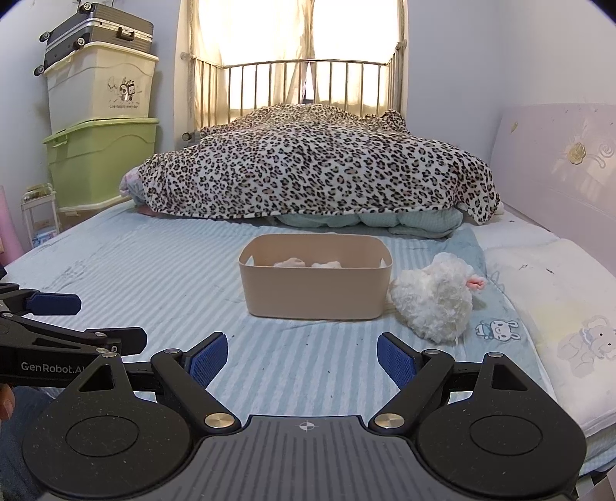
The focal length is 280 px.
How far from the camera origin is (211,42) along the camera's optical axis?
5.484ft

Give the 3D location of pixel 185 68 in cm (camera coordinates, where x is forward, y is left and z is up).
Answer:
(152.1, 84.3, 141.0)

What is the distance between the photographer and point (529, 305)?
1.677 feet

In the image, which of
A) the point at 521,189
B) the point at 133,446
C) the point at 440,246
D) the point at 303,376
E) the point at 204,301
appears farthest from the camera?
the point at 521,189

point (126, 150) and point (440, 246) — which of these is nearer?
point (440, 246)

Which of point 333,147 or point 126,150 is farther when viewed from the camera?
point 126,150

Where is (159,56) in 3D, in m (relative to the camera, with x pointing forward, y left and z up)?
(1.349, 0.982, 1.443)

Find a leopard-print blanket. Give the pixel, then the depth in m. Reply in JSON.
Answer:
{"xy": [316, 166], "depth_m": 0.943}

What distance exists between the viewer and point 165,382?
0.071m

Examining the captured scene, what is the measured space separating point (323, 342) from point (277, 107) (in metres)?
1.814

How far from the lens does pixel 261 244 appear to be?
684 millimetres

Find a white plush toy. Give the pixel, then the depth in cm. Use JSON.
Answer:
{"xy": [435, 305], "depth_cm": 47.5}

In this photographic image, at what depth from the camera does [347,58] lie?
5.853 feet

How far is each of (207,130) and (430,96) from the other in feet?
4.524

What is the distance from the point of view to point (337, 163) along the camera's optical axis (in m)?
0.929

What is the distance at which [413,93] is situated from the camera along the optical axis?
1299 millimetres

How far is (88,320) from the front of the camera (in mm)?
496

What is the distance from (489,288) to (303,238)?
50.9 centimetres

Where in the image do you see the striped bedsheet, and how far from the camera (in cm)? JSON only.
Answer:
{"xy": [154, 270], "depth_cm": 71.3}

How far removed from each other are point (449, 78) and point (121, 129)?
1840 mm

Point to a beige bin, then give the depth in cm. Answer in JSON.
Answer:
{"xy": [316, 285], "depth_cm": 51.8}
